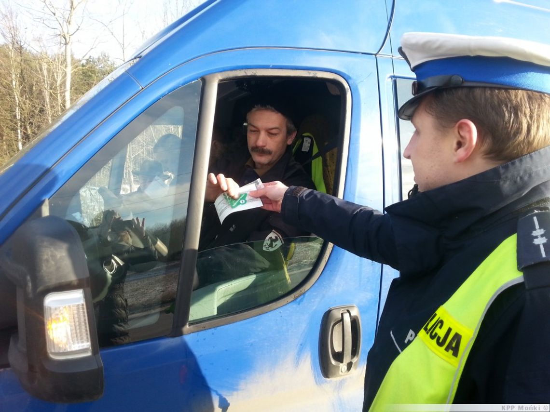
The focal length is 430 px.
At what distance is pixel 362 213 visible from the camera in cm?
142

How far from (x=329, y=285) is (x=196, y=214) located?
576mm

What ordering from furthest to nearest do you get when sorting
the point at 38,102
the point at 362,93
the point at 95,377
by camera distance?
1. the point at 38,102
2. the point at 362,93
3. the point at 95,377

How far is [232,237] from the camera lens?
2.03 metres

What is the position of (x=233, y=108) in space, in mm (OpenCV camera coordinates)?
(-277, -649, 2822)

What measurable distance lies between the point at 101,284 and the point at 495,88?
1.20m

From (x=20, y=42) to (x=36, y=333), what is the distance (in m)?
16.1

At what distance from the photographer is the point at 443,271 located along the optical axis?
96cm

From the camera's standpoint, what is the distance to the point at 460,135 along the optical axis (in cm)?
100

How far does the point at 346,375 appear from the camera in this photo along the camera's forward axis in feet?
5.25

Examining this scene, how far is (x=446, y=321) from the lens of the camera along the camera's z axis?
82 cm

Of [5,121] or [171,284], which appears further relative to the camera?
[5,121]

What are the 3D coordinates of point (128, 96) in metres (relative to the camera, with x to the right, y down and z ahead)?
(-0.45, -0.33, 1.29)

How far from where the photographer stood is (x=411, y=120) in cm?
119

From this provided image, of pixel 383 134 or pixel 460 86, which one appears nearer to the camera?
pixel 460 86

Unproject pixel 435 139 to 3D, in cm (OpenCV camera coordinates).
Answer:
(40, -17, 107)

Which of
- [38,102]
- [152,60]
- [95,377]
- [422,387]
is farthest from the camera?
[38,102]

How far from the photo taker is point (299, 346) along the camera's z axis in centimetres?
153

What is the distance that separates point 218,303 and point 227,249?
219mm

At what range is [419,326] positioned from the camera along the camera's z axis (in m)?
0.93

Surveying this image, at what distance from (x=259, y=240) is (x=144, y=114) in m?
0.82

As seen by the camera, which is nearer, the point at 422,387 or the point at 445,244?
the point at 422,387

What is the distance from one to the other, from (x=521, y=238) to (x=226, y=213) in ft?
3.62
